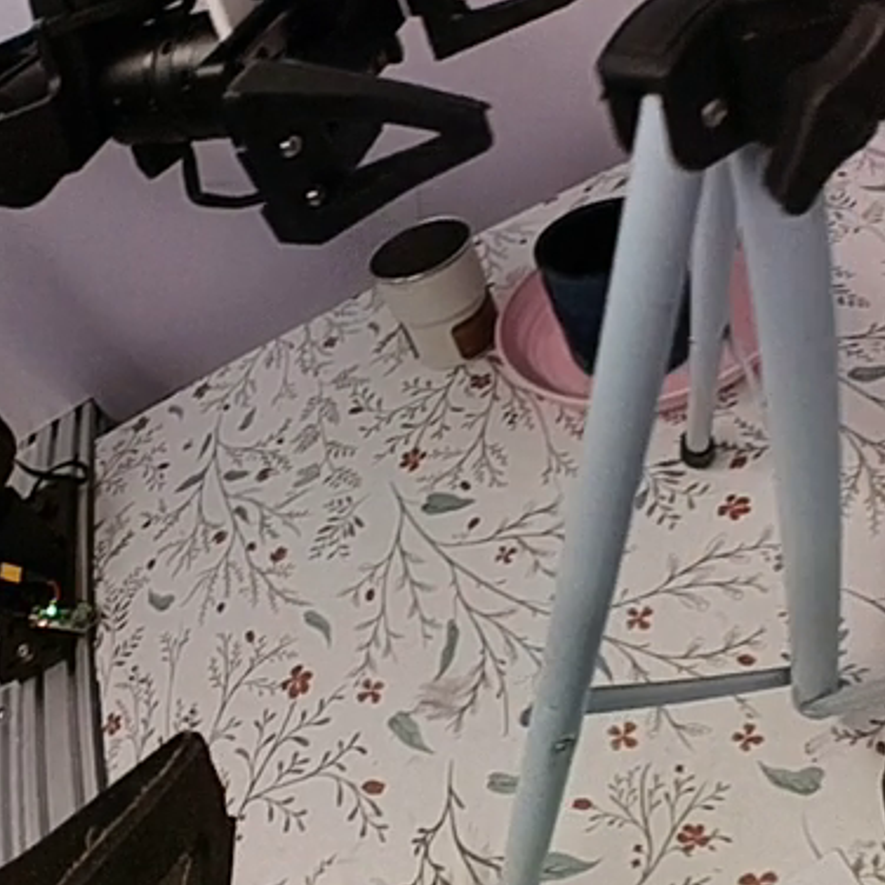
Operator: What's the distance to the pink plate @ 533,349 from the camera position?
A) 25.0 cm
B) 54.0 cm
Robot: B)
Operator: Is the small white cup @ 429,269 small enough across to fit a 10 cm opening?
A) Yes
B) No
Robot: A)
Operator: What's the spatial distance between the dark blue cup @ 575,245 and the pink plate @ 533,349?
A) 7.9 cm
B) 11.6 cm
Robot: A)
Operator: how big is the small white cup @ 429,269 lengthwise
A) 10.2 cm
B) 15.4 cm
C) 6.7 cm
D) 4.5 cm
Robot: A)
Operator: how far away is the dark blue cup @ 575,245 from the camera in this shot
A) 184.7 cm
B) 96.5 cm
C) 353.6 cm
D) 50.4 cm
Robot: D)
